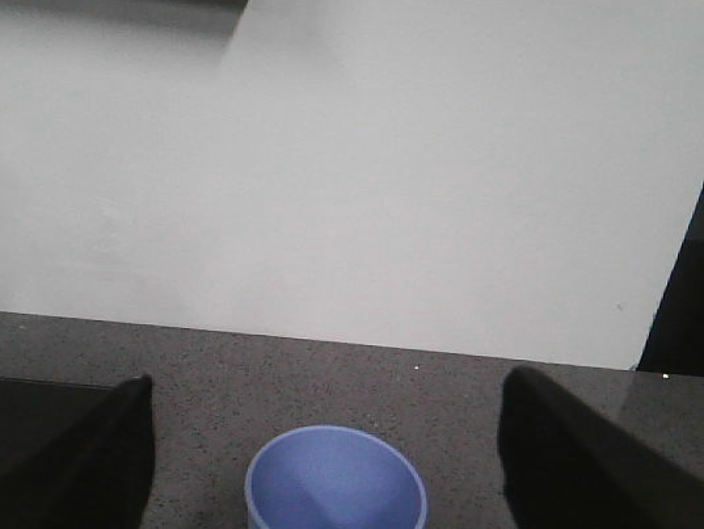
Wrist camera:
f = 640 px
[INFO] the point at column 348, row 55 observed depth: 19.1 in
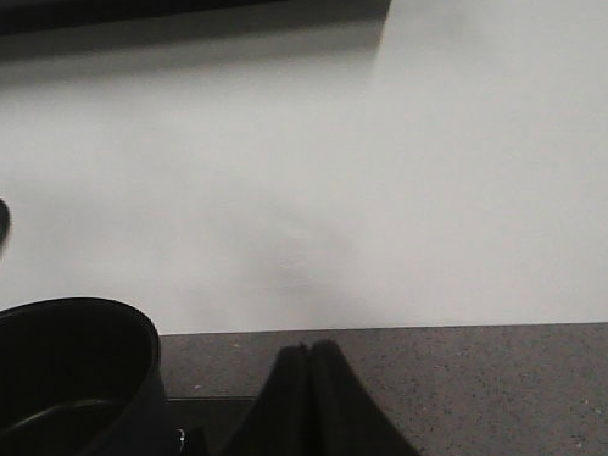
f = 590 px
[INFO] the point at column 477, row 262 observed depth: 20.4 in
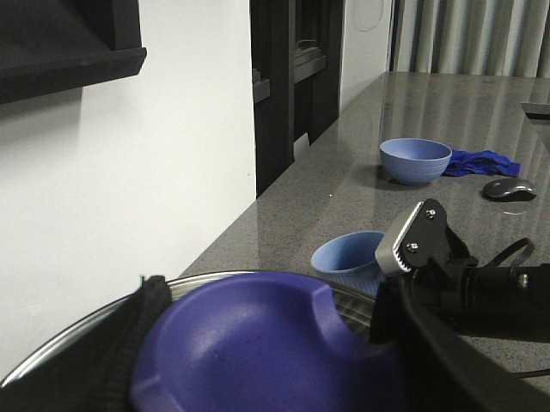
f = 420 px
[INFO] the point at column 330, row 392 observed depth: 3.6 in
